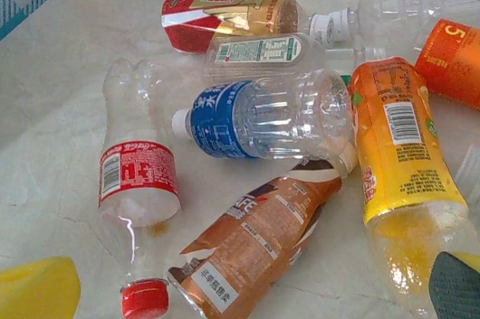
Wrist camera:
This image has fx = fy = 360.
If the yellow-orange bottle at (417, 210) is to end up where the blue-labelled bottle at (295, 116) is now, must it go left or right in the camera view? left
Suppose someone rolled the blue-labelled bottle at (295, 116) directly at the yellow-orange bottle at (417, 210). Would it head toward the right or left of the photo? right
